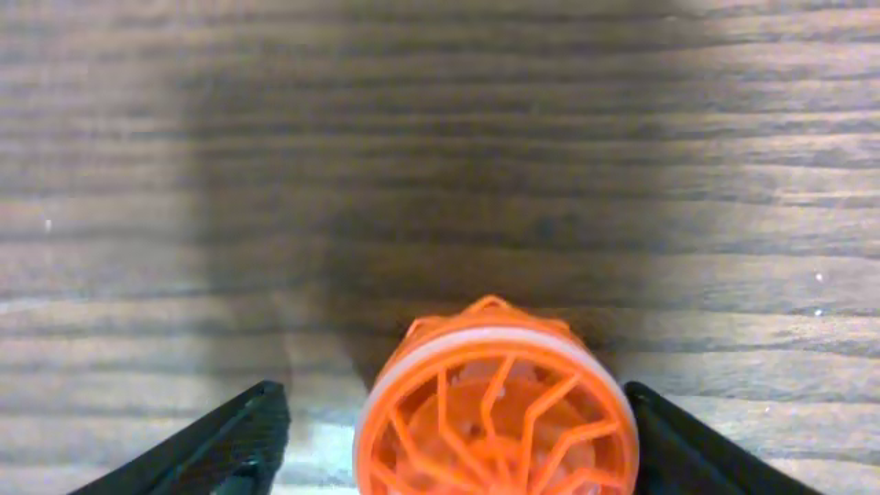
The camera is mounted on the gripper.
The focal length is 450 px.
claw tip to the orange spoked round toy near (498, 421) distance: 0.8 inches
